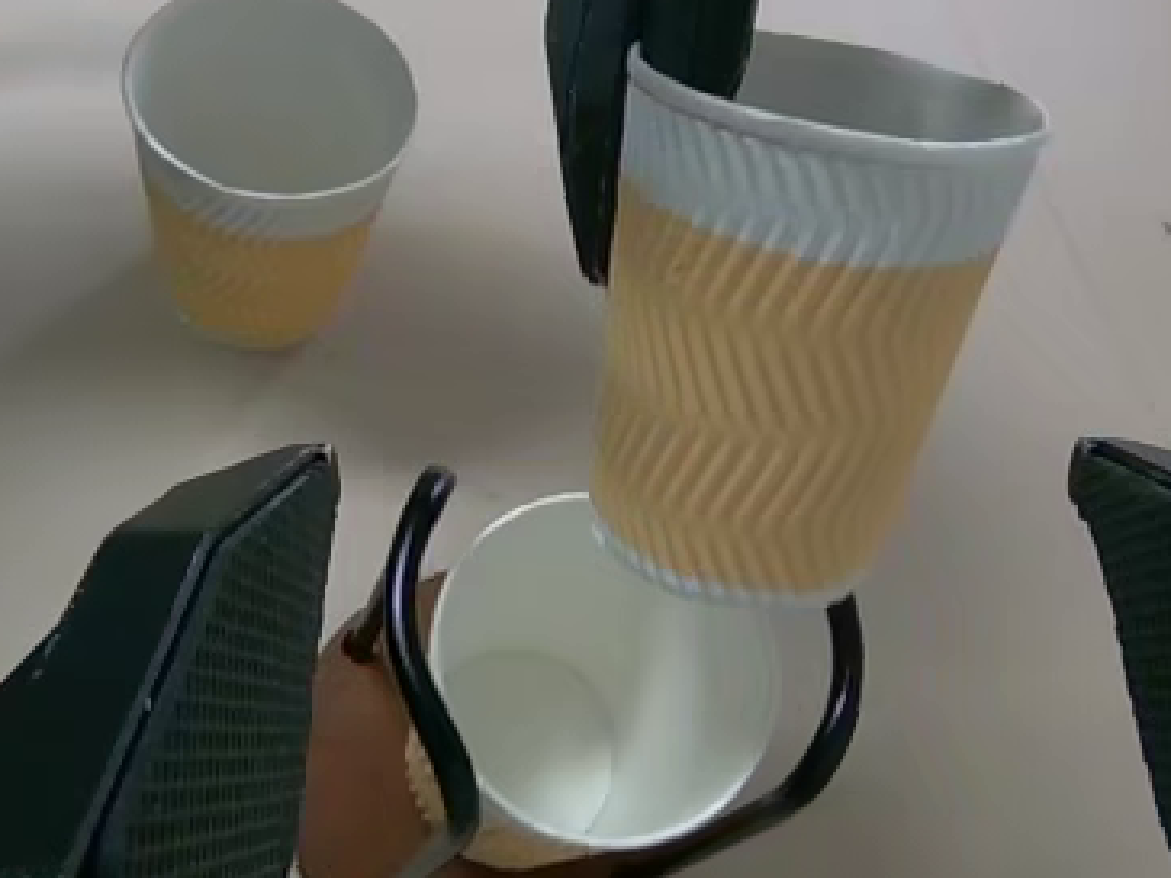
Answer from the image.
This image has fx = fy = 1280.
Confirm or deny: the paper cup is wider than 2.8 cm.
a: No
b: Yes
b
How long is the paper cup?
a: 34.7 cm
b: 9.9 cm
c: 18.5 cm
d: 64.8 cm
b
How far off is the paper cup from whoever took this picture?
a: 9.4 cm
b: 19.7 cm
b
